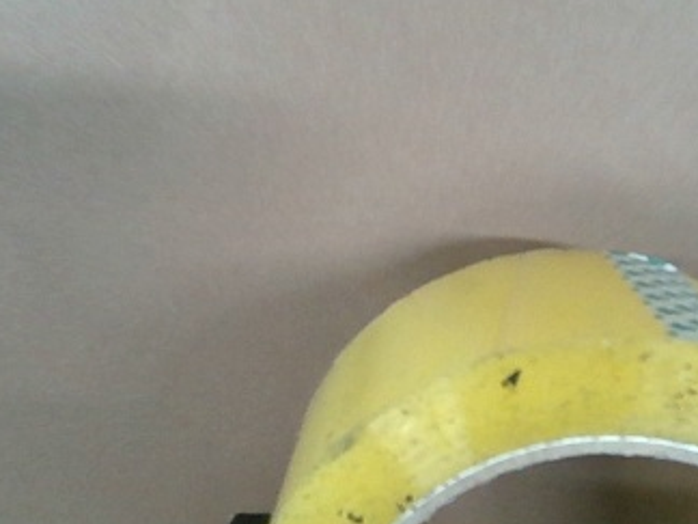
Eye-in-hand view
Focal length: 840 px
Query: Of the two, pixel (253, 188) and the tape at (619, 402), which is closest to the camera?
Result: The tape at (619, 402)
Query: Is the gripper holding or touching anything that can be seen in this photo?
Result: No grip on anything can be clearly seen in this photo.
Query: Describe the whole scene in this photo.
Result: A yellowish roll of packing tape is partly in view at the lower right, with dark specks on its side and a pale inner core. It is set against a plain, dull brownish-grey surface with soft shadows. A small dark shape shows at the bottom edge, to the left of the roll.
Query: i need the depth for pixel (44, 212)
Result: 193 mm
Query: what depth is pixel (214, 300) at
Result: 193 mm
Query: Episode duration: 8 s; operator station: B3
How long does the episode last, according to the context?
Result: 8 seconds
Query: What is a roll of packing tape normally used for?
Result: It is normally used for sealing boxes and parcels.
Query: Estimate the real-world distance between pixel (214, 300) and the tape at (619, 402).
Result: 104 mm
